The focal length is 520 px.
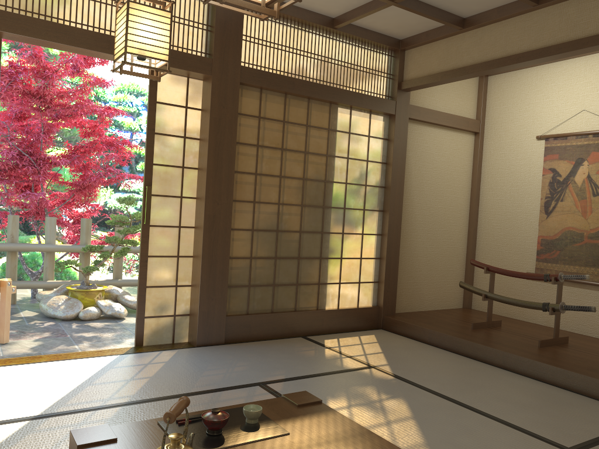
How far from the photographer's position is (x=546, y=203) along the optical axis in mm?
5437

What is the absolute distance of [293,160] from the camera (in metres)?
4.80

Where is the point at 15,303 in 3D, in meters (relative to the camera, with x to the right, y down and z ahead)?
(-3.29, 0.91, 6.00)

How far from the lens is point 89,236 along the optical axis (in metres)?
6.40

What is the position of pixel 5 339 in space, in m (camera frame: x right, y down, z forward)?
(-2.48, 0.97, 4.37)

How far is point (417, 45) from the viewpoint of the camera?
17.0ft

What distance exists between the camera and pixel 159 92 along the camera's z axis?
4.20 m

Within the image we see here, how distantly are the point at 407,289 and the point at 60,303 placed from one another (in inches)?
146

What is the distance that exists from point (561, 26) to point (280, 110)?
2.35 m

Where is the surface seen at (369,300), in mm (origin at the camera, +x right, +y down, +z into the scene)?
(737, 792, 5420)

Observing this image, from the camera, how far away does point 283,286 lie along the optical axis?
190 inches

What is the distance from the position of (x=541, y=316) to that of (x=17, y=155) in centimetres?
629

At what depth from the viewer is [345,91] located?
4.98 m

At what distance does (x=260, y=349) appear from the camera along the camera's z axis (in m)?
4.31

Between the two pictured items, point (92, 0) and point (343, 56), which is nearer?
point (92, 0)

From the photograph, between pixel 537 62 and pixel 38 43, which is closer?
pixel 38 43

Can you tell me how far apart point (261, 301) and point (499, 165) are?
323cm

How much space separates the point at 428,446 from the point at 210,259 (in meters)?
2.32

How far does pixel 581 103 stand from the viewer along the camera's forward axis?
5193 mm

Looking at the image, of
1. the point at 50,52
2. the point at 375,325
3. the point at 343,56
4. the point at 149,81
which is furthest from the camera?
the point at 50,52

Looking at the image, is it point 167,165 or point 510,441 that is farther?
point 167,165

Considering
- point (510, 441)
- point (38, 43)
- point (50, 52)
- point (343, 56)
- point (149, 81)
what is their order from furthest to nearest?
point (50, 52), point (343, 56), point (149, 81), point (38, 43), point (510, 441)

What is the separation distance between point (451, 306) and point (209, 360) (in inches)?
130
